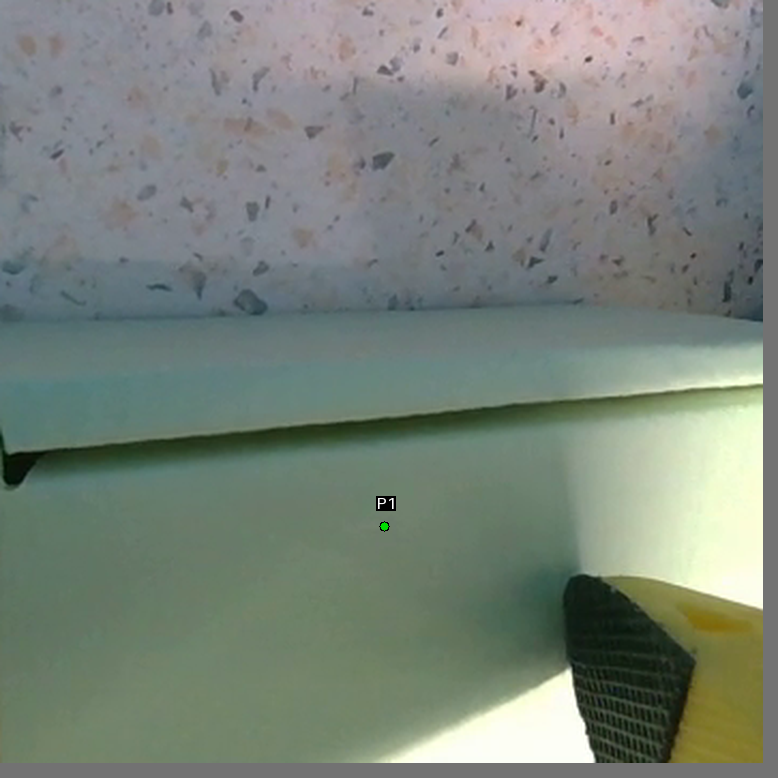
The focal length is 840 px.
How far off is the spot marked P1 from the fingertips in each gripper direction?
right by 1.0 centimeters, up by 1.5 centimeters, back by 0.2 centimeters

